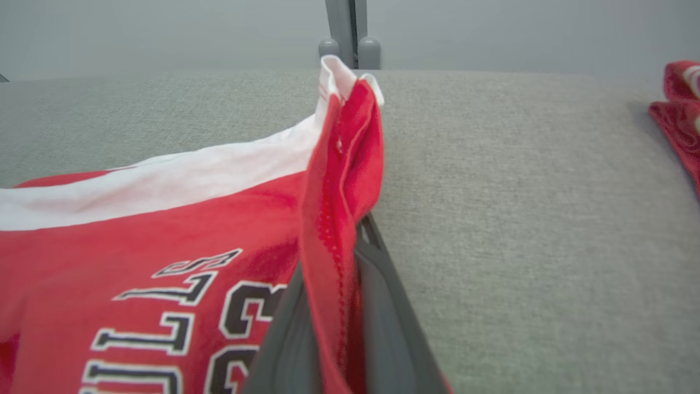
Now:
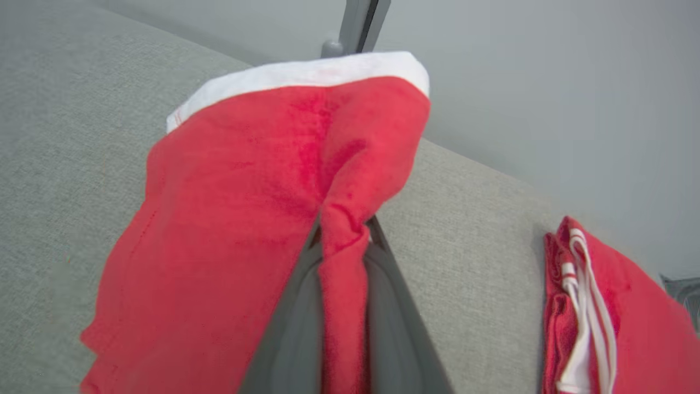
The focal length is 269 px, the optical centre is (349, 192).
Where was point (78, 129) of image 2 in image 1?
[82, 155]
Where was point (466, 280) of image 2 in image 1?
[557, 183]
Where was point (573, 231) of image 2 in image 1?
[689, 70]
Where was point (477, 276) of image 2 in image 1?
[573, 175]
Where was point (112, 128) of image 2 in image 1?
[112, 145]
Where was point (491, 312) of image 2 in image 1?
[615, 214]
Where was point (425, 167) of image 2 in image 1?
[451, 85]
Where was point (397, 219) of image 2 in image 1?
[431, 139]
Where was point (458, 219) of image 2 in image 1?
[516, 120]
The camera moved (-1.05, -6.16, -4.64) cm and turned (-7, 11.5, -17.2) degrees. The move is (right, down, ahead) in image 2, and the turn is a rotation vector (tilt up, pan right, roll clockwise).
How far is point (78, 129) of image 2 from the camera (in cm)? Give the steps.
Same point in image 1: (82, 155)
Lens distortion: too large to triangulate
Estimated depth ≈ 18.2 cm
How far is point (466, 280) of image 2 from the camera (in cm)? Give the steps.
Same point in image 1: (557, 183)
Lens distortion: small
Without the rotation = (557, 183) rotated by (7, -11.5, 17.2) degrees = (481, 201)
Parallax in y = 201 − 280 = -79 px
Pixels from centre = 201 − 192 = 9 px
Depth = (focal length × move down − pixels from centre × move ahead) ÷ parallax = (269 × (-6.16) − 9 × (-4.64)) ÷ (-79) = (-1657.04 − (-41.76)) ÷ (-79) = -1615.28 ÷ (-79) = 20.4 cm
